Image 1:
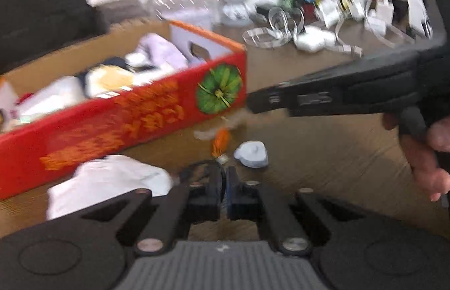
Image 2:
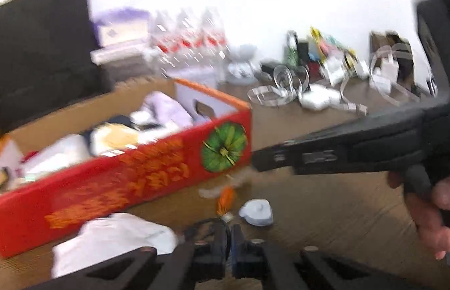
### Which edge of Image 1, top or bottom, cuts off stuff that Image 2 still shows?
top

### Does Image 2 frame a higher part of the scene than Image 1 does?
yes

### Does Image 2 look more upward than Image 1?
yes

